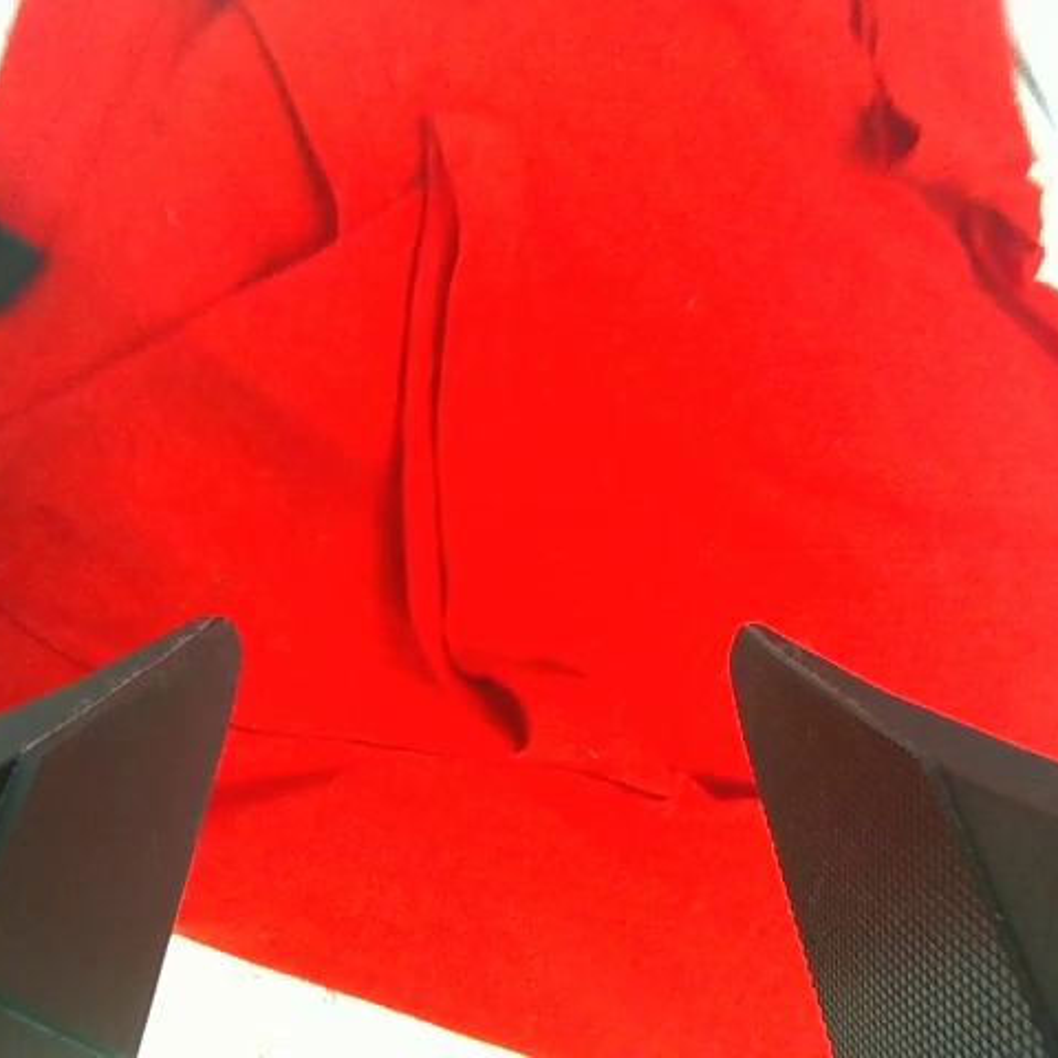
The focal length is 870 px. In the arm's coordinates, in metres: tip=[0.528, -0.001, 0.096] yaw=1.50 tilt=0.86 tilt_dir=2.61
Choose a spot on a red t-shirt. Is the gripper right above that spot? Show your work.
Red t-shirt: pixel (499, 353)
Where the gripper would land: (345, 573)
Offset right in the image: about 0.041 m
Offset up in the image: about 0.055 m
Image right, in the arm's axes = (cos(yaw), sin(yaw)) = (cos(1.50), sin(1.50)) = (0.071, 0.997)
Image up, in the arm's axes = (-sin(yaw), cos(yaw)) = (-0.997, 0.071)
Move = offset right * image right + offset up * image up = 0.041 * (0.071, 0.997) + 0.055 * (-0.997, 0.071) = (-0.052, 0.045) m
New position = tip + move = (0.528, -0.001) + (-0.052, 0.045) = (0.476, 0.044) m
Distance to move = sqrt((-0.052)^2 + 0.045^2) = 0.069 m
Lined up (within 0.02 m)? 0.069 >= 0.02, so no
